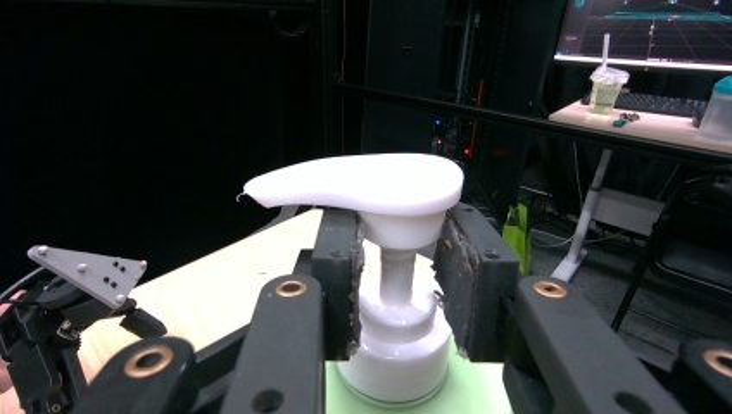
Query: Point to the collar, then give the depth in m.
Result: [394, 333], 0.13 m
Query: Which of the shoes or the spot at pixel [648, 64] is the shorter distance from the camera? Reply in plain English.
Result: The camera can't see the shoes from here.
